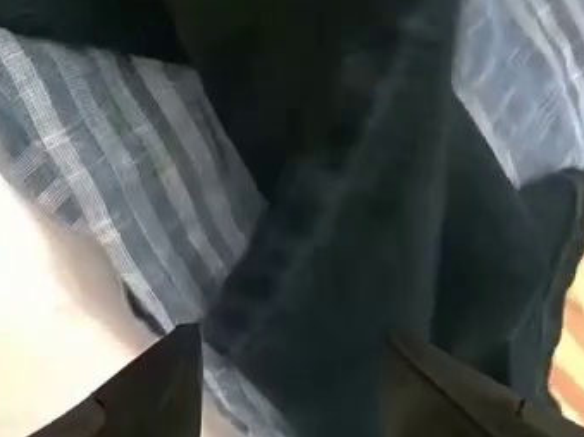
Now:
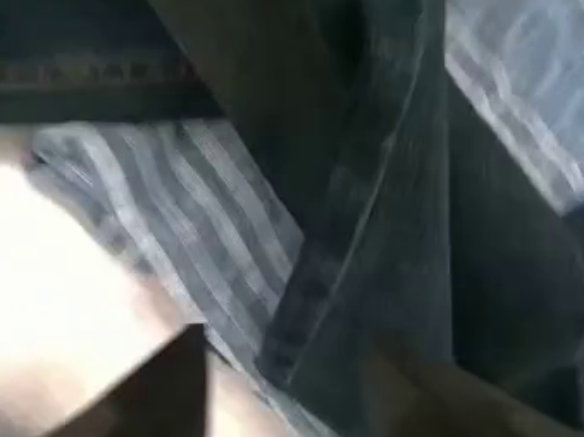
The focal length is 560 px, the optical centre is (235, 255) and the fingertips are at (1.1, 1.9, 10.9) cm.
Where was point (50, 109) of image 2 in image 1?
out of view
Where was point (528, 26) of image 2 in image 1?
[472, 18]
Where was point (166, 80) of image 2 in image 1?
out of view
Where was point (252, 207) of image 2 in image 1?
[197, 151]
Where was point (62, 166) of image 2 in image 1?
out of view
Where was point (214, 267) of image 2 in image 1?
[153, 215]
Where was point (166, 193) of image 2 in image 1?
[102, 120]
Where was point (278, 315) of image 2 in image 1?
[238, 267]
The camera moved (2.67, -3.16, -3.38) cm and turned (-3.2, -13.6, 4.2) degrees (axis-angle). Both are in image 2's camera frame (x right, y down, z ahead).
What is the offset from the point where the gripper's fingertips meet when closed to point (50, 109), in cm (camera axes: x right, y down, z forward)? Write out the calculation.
Same point in image 1: out of view, so can't triangulate
Depth by eye ≈ 23.7 cm
Right of the camera = (x - centre x) * depth / focal length = (50 - 235) * 23.7 / 560 = -7.8 cm
Down from the camera = (y - centre y) * depth / focal length = (109 - 255) * 23.7 / 560 = -6.2 cm
Offset = (right, down, depth) - fingertips = (-7.8, -6.2, 23.7) - (1.1, 1.9, 10.9) = (-8.9, -8.1, 12.8) cm
Between the fingers? no
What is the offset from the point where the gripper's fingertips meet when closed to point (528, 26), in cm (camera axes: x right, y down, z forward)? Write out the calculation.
Same point in image 1: (472, 18)
Lens distortion: small
Without the rotation = (472, 18) rotated by (3.2, 13.6, -4.2) degrees = (636, -83)
Parallax in y = -83 - 26 = -109 px
Pixels from centre = -83 - 255 = -338 px
Depth = (focal length * move down - pixels from centre * move ahead) / parallax = (560 * (-3.16) - (-338) * (-3.38)) / (-109) = (-1769.6 - 1142.44) / (-109) = -2912.04 / (-109) = 26.7 cm
Right of the camera ≈ 14.1 cm
Down from the camera ≈ -11.1 cm
Offset = (right, down, depth) - fingertips = (14.1, -11.1, 26.7) - (1.1, 1.9, 10.9) = (13.0, -13.0, 15.8) cm
Between the fingers? no
